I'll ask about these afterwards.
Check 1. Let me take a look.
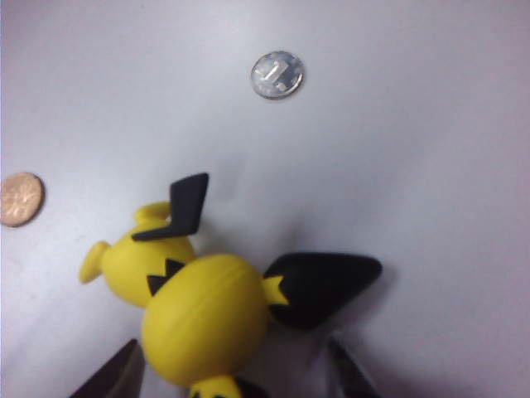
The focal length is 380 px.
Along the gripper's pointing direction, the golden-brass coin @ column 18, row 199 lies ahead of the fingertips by 5.3cm.
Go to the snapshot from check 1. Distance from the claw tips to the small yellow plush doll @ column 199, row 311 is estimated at 1.9cm.
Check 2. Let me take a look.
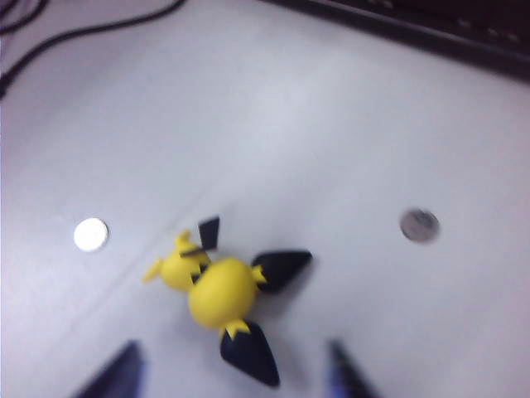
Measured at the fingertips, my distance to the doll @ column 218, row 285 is 7.1cm.
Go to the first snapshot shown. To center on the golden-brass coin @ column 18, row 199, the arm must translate left.
